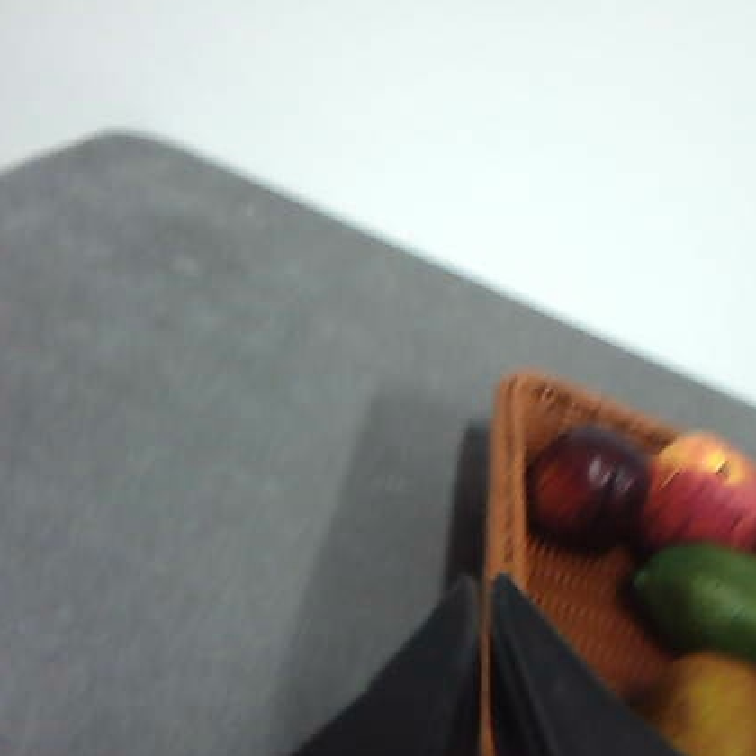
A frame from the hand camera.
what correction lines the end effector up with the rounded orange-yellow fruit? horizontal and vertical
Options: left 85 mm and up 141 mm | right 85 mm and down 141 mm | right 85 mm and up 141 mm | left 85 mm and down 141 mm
right 85 mm and down 141 mm

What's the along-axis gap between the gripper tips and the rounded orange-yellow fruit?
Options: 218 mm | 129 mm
129 mm

